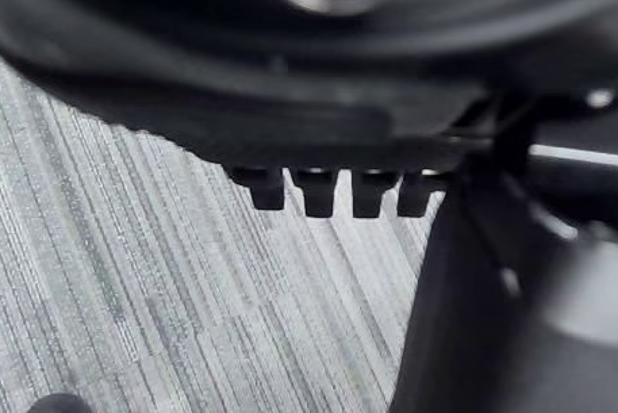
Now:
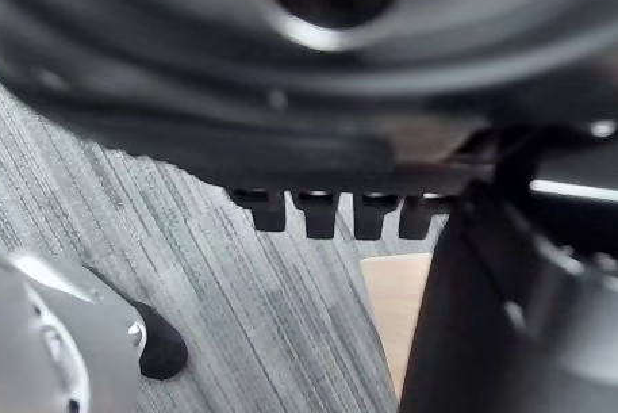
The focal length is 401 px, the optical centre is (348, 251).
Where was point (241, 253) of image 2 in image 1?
[258, 375]
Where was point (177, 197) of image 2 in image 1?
[189, 305]
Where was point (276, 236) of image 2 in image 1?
[302, 354]
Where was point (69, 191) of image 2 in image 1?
[63, 300]
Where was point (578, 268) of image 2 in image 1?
moved
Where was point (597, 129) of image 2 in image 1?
moved
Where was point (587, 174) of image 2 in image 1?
moved
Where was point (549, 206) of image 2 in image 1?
moved
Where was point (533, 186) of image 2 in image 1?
moved
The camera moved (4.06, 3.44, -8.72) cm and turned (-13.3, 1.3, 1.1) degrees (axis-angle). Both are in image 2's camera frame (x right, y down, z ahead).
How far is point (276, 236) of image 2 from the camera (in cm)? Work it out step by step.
In image 1: (302, 354)
Lens distortion: small
With the camera's turn undone = (302, 354) rotated by (13.3, -1.3, -1.1) degrees = (295, 260)
Disparity in y = 260 − 236 = 24 px
Pixels from centre = 260 − 251 = 9 px
Depth = (focal length × move down − pixels from centre × move ahead) / disparity = (401 × 3.44 − 9 × (-8.72)) / 24 = (1379.44 − (-78.48)) / 24 = 1457.92 / 24 = 60.7 cm
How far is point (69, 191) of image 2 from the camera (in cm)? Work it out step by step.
In image 1: (63, 300)
Lens distortion: small
With the camera's turn undone = (63, 300) rotated by (13.3, -1.3, -1.1) degrees = (50, 212)
Disparity in y = 212 − 191 = 21 px
Pixels from centre = 212 − 251 = -39 px
Depth = (focal length × move down − pixels from centre × move ahead) / disparity = (401 × 3.44 − (-39) × (-8.72)) / 21 = (1379.44 − 340.08) / 21 = 1039.36 / 21 = 49.5 cm
